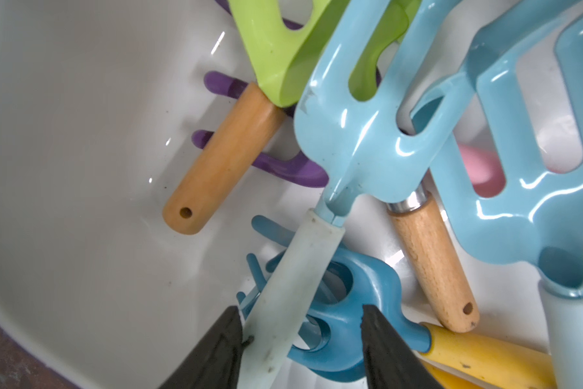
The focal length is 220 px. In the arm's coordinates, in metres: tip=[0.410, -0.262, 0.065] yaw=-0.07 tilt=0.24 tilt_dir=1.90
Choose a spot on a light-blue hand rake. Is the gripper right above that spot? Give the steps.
Light-blue hand rake: at (358, 135)
Where the gripper would land: (301, 316)
Offset right in the image ≈ 0.022 m
Offset up in the image ≈ 0.072 m
Image right, in the arm's axes = (cos(yaw), sin(yaw)) = (cos(-0.07), sin(-0.07)) = (0.998, -0.070)
Image up, in the arm's axes = (-sin(yaw), cos(yaw)) = (0.070, 0.998)
Move = offset right * image right + offset up * image up = 0.022 * (0.998, -0.070) + 0.072 * (0.070, 0.998) = (0.027, 0.070) m
New position = tip + move = (0.410, -0.262) + (0.027, 0.070) = (0.437, -0.192) m
Length of the move = sqrt(0.027^2 + 0.070^2) = 0.075 m
Lined up (within 0.02 m)? 0.075 >= 0.02, so no
